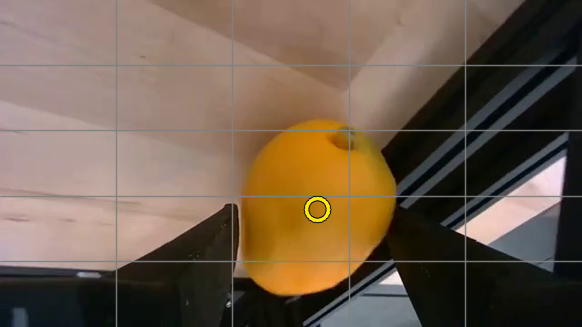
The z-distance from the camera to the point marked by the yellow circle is 9cm.
